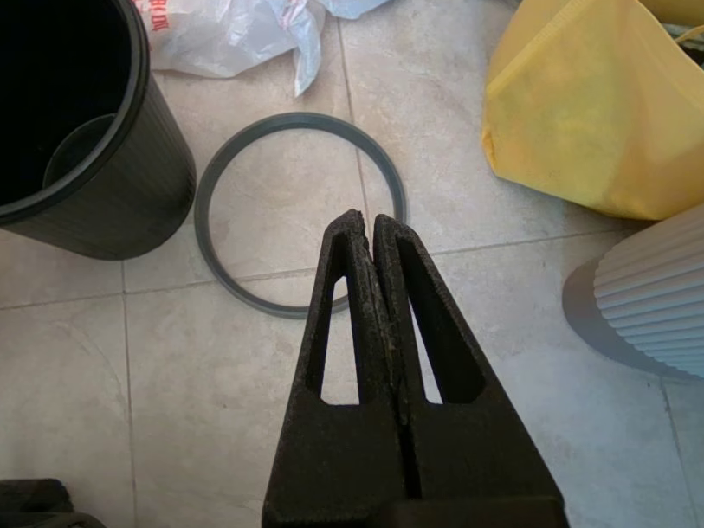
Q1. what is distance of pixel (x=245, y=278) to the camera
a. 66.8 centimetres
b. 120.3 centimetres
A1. a

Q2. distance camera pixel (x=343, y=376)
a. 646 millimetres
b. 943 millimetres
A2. a

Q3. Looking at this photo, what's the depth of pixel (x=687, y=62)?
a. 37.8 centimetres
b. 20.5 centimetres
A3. a

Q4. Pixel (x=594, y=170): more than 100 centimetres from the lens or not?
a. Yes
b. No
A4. b

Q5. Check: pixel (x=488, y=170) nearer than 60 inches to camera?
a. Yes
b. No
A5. a

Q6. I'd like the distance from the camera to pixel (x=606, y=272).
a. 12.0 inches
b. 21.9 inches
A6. b

